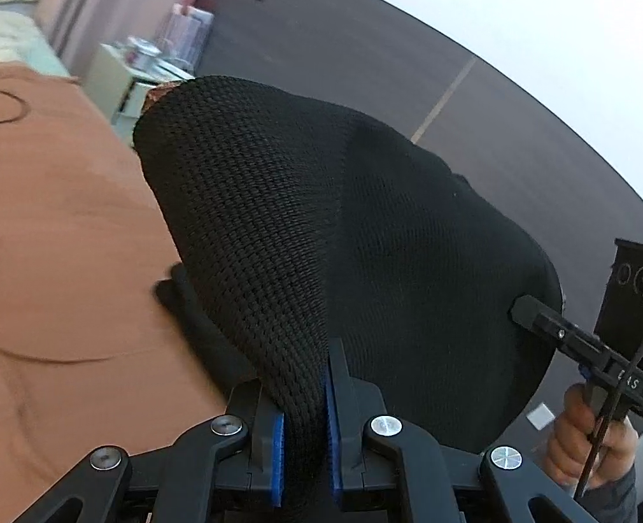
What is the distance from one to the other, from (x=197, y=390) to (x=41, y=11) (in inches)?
58.47

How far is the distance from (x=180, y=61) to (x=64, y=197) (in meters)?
1.180

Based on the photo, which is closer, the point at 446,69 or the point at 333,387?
the point at 333,387

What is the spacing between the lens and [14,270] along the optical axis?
14.67 inches

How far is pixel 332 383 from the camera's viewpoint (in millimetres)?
94

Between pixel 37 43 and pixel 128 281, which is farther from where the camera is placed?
pixel 37 43

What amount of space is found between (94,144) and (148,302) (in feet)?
1.267

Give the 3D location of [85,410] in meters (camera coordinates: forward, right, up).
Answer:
(0.324, -0.235, -0.153)

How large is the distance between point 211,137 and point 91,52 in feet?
5.448

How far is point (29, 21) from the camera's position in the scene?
35.11 inches

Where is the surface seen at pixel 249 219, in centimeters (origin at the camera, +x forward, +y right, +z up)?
(9.1, -1.7, 1.0)

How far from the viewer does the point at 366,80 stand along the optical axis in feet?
4.055

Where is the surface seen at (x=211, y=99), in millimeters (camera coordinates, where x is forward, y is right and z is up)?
(91, -27, 41)

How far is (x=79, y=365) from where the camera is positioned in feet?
1.168

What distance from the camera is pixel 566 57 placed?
0.933 metres

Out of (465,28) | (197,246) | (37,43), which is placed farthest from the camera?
(465,28)

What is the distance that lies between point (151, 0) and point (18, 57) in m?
0.811

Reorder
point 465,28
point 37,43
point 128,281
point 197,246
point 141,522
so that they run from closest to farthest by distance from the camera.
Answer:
point 141,522 → point 197,246 → point 128,281 → point 37,43 → point 465,28

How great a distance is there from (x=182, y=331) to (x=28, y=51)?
3.091ft

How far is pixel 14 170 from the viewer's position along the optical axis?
44.9 cm

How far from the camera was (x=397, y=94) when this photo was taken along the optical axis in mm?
1202

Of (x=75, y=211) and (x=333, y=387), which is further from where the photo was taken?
(x=75, y=211)

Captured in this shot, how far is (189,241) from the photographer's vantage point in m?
0.089
